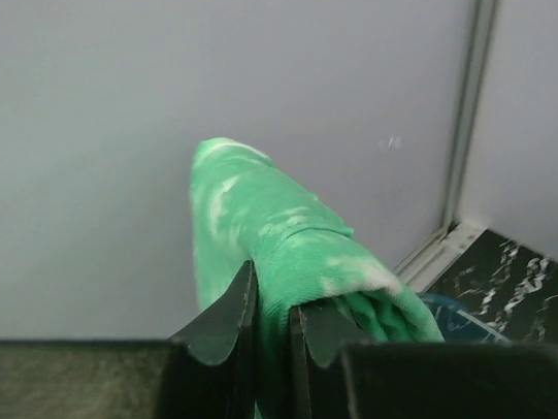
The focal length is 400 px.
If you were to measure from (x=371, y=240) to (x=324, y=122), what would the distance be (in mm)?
271

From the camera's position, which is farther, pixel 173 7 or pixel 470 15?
pixel 470 15

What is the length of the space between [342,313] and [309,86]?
1.214 feet

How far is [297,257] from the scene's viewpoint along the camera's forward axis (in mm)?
106

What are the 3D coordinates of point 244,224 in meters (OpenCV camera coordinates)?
(-0.012, 0.005, 0.138)

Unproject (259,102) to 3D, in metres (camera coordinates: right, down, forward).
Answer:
(-0.019, -0.105, 0.398)

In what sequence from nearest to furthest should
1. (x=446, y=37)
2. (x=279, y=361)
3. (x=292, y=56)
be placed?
(x=279, y=361) → (x=292, y=56) → (x=446, y=37)

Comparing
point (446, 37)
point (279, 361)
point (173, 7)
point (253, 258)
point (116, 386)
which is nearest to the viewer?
point (116, 386)

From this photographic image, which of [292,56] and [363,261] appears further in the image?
[292,56]

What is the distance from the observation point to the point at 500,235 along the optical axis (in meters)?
0.752

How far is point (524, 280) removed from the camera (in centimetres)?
67.5

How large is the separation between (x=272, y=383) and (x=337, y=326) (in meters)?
0.026

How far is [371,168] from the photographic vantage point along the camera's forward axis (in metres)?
0.575

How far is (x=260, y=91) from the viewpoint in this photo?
1.284 ft

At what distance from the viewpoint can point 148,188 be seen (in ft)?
1.174

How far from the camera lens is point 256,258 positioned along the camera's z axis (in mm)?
123

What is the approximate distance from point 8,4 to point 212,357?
0.907 feet

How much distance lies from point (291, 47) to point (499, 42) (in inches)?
14.24

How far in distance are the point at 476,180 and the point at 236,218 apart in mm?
696

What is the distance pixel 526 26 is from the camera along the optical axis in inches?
21.14

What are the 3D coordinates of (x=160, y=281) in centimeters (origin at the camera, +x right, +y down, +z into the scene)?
(-12.3, 7.4, 41.4)

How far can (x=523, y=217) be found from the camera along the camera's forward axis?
2.272 feet

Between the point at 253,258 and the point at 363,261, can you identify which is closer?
the point at 363,261
